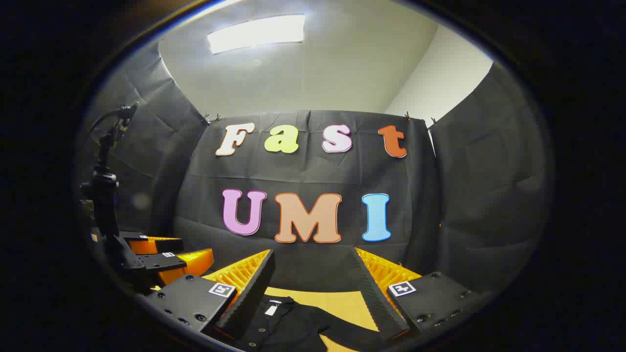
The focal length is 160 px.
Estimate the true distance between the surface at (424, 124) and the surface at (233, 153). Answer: 166.5cm
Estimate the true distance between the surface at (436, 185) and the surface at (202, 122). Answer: 194.4cm
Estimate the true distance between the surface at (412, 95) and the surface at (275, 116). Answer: 196.8cm
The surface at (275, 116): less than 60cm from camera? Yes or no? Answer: no
